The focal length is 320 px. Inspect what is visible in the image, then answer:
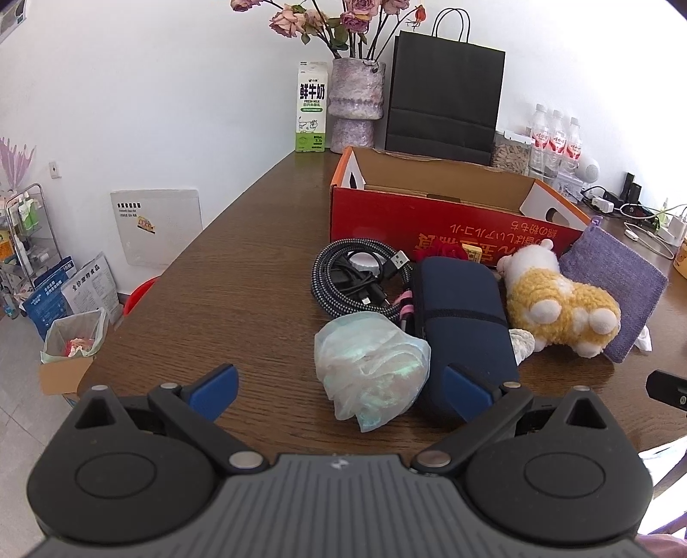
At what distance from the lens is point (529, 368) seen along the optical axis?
0.215 metres

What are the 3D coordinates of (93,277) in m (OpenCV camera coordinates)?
(-1.071, -0.041, 1.085)

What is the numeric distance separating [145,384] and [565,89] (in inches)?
42.11

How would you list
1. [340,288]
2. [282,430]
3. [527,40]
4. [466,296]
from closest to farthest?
1. [282,430]
2. [466,296]
3. [340,288]
4. [527,40]

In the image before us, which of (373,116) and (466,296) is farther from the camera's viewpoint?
(373,116)

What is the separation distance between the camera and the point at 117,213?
101.0 cm

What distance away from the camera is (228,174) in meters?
0.900

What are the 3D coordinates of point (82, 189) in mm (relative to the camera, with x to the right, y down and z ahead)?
(-1077, -404, 966)

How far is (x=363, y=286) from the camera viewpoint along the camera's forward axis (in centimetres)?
26.2

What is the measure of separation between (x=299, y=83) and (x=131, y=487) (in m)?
0.794

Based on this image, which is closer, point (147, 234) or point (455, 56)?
point (455, 56)

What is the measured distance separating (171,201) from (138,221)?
0.650 feet

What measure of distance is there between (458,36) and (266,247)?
29.34 inches

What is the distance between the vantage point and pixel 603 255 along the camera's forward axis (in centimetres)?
22.0

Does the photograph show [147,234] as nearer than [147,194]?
No

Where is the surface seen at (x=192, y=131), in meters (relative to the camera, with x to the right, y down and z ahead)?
(-0.456, -0.475, 0.825)

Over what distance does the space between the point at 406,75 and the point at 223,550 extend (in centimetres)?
78.7

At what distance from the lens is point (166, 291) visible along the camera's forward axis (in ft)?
0.873

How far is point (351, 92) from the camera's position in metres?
0.627

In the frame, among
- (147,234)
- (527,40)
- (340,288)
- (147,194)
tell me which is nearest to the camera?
(340,288)

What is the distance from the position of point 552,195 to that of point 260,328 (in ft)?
1.506

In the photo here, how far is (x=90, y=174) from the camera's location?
92.5cm

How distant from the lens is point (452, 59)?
564 millimetres
